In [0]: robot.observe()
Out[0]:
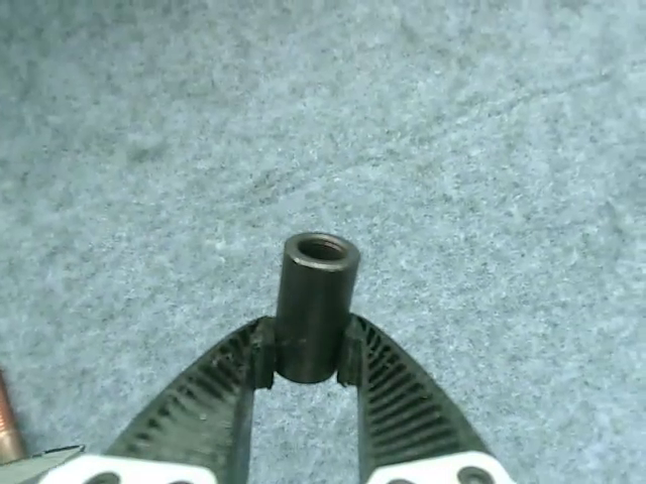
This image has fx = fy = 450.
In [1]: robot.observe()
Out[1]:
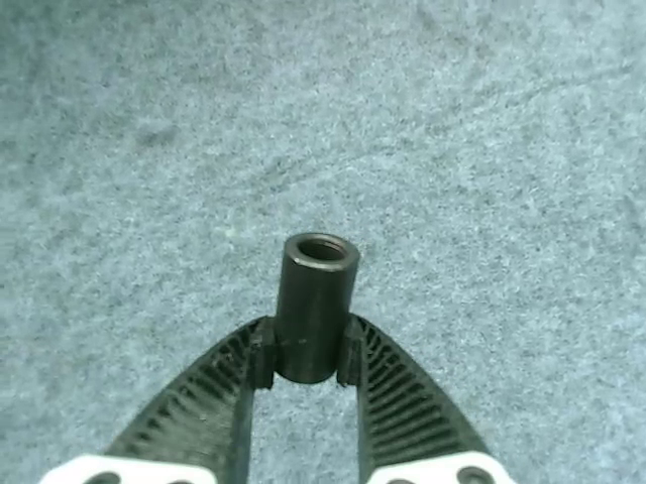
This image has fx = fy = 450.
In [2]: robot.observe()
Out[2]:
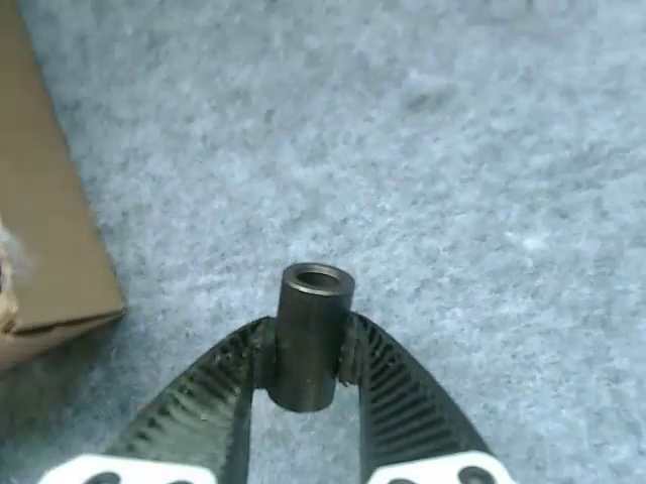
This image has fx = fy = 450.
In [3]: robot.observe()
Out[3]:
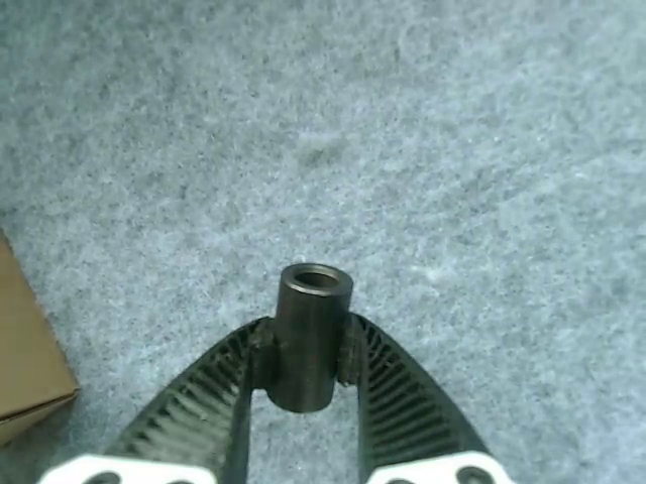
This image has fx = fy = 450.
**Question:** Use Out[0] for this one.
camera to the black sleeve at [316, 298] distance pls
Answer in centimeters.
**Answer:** 10.8 cm.

